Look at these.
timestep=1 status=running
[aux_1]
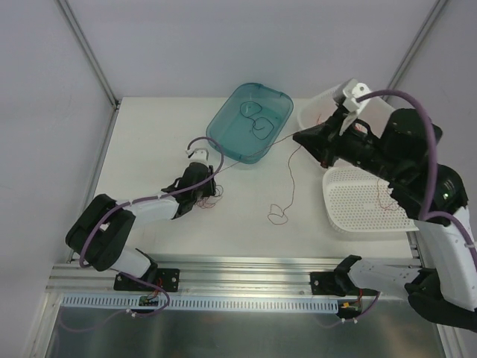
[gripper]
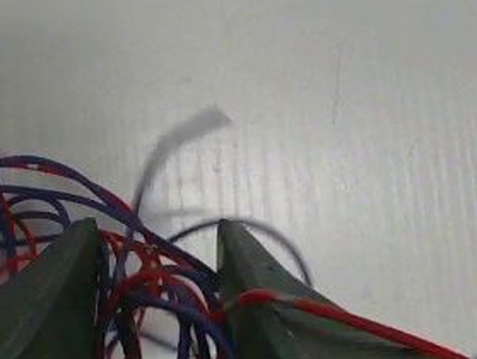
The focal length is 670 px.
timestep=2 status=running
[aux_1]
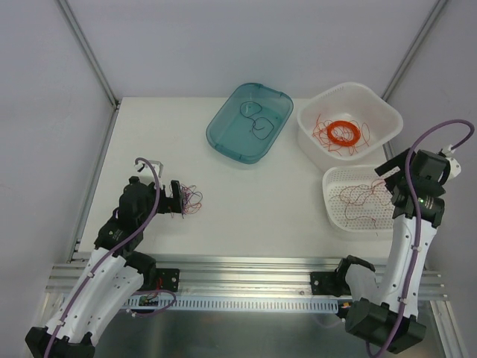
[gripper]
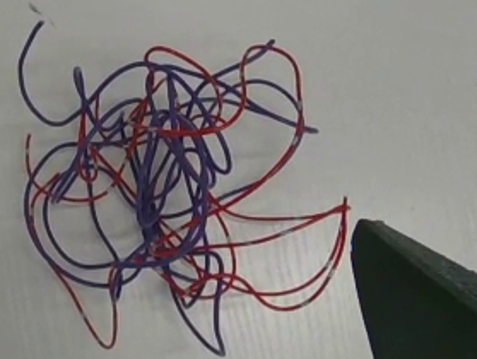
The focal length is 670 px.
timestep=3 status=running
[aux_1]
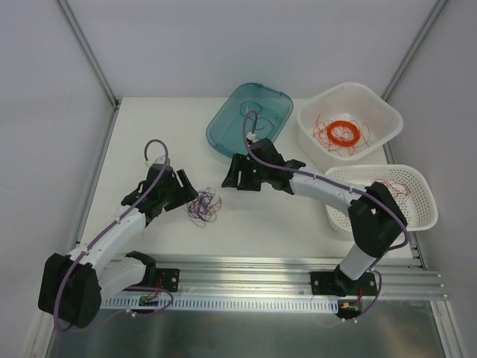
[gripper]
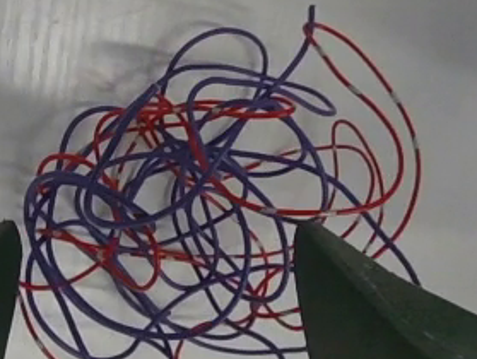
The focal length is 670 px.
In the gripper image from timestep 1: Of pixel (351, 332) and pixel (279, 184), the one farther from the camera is pixel (279, 184).
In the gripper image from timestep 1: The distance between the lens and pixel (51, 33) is 174 mm.
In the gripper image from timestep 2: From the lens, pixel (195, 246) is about 293 mm away.
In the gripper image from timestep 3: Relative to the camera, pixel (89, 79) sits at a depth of 205 mm.
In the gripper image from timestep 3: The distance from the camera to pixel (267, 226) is 258 mm.
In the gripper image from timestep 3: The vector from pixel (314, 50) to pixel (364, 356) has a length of 164 mm.
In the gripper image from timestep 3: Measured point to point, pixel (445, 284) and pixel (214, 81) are 164 mm apart.
